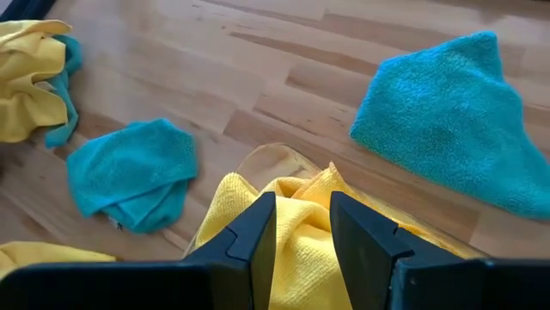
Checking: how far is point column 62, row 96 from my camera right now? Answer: Roughly 416mm.
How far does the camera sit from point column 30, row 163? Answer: Roughly 425mm.
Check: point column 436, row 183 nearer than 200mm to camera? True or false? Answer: False.
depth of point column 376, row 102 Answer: Roughly 289mm.
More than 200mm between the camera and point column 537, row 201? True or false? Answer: True.
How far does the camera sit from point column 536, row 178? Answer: Roughly 249mm.
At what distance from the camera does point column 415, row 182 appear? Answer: Roughly 282mm.
